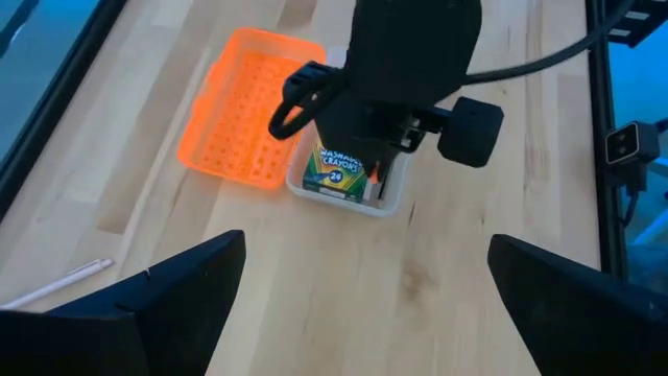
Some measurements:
### How much lateral travel brings the tool tip in line with the green-yellow crayon box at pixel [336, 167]?
0.5 inches left

### How much reach is still needed along the approach axis to get level with the orange lid?
14.1 inches

### To center the gripper on the orange lid, go left or right?
left

